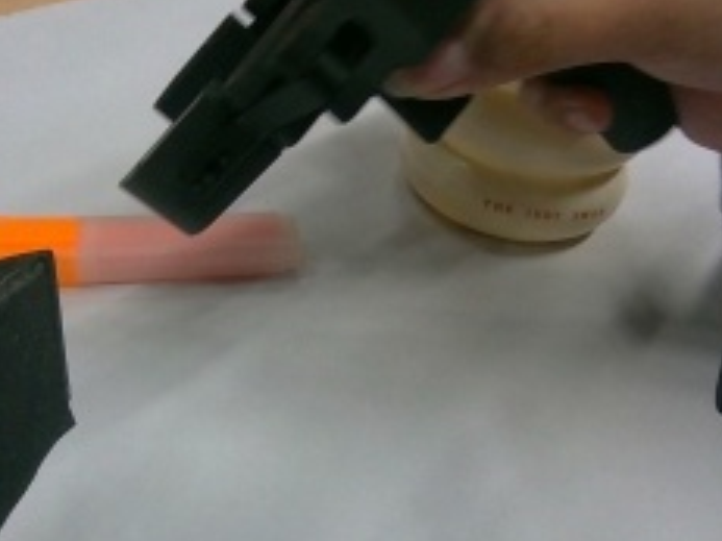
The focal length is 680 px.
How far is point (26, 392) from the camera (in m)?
0.079
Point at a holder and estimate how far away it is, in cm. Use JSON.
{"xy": [517, 186], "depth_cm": 26.8}
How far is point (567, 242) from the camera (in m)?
0.298
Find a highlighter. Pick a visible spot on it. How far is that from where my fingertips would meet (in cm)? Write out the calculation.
Where the fingertips would meet: pixel (385, 299), depth ~ 11.4 cm
Highlighter: pixel (135, 248), depth ~ 24.2 cm
Ahead = object depth - fingertip depth = 24.2 - 11.4 = 12.8 cm
Right of the fingertips ~ -7.8 cm
Down from the fingertips ~ -0.9 cm
Total distance = sqrt(ahead**2 + right**2 + down**2) = sqrt(12.8**2 + (-7.8)**2 + (-0.9)**2) = 15.0 cm
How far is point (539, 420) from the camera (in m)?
0.219
